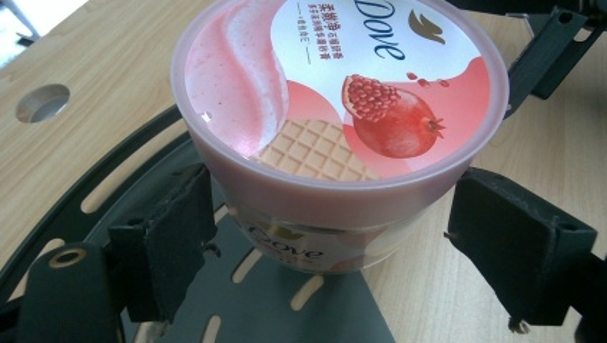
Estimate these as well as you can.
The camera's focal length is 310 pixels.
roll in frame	False
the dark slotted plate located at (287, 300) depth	0.19 m
